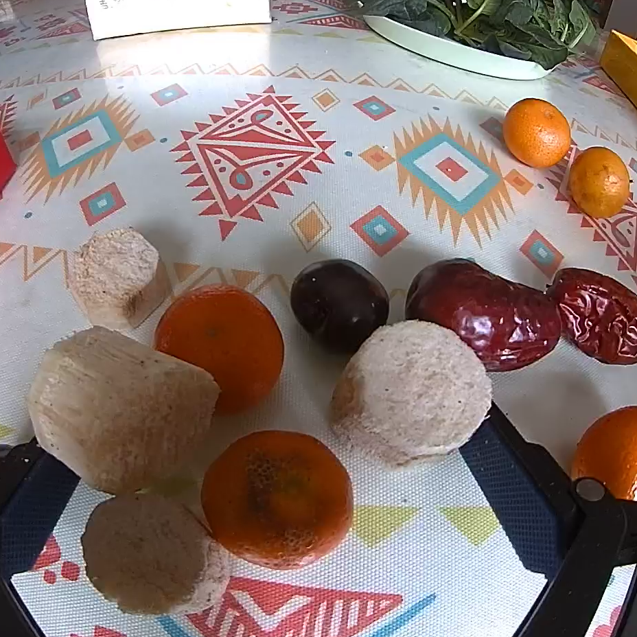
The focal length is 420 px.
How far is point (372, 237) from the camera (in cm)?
15.3
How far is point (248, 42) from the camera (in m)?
0.258
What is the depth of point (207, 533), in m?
0.076
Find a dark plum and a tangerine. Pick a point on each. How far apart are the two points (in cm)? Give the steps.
Dark plum: at (340, 304), depth: about 11.1 cm
Tangerine: at (278, 500), depth: about 7.8 cm
Offset in the image plane: about 4.2 cm
Depth offset = 11.1 - 7.8 = 3.3 cm
Distance = sqrt(offset in the image plane^2 + depth offset^2) = sqrt(4.2^2 + 3.3^2) = 5.3 cm
